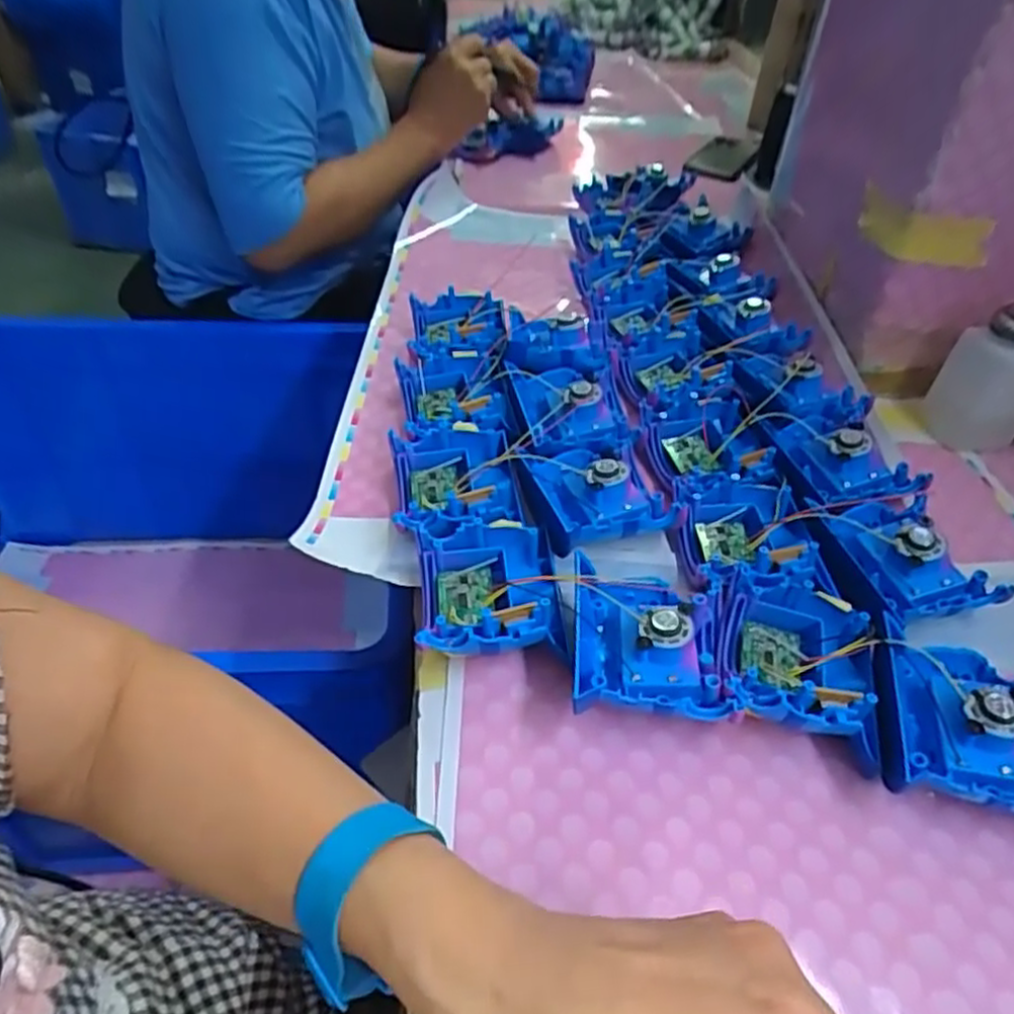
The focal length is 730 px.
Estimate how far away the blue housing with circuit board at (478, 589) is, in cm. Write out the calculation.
Opposite edges: (421, 592), (555, 592)
Real span ≈ 7.4 cm
Apparent span = 555 − 421 = 134 px
Depth = focal length × real span / apparent span = 730 × 7.4 / 134 = 40.3 cm
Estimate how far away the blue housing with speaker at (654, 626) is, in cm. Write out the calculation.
Opposite edges: (579, 552), (579, 711)
Real span ≈ 8.3 cm
Apparent span = 711 − 552 = 159 px
Depth = focal length × real span / apparent span = 730 × 8.3 / 159 = 38.1 cm
